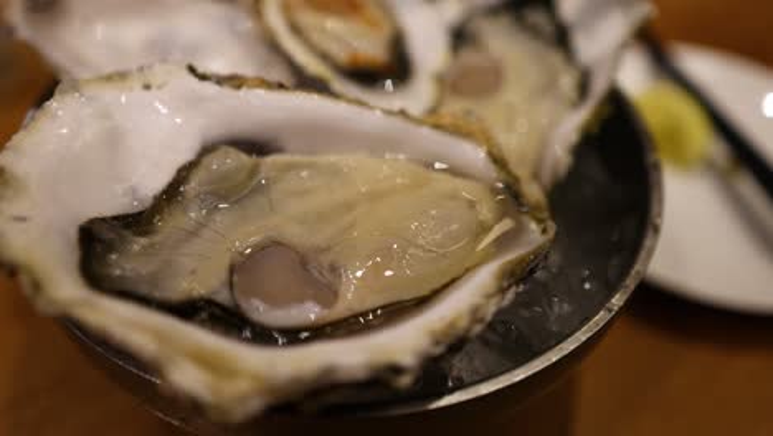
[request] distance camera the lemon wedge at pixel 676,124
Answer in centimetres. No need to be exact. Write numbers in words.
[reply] forty-nine centimetres
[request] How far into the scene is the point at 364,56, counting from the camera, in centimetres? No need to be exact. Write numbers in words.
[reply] thirty-eight centimetres
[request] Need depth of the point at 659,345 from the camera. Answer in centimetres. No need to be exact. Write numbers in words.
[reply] forty-one centimetres
